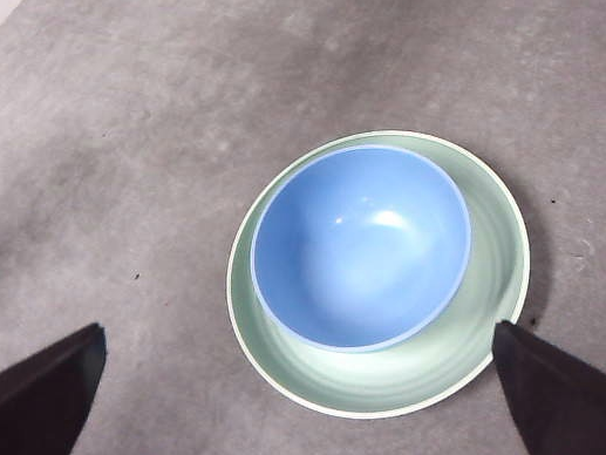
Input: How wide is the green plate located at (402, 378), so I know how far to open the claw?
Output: roughly 20 centimetres
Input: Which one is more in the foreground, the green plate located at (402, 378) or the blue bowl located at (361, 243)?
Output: Looks like the green plate.
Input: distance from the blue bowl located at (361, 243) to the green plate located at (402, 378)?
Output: Around 10 centimetres, point to point.
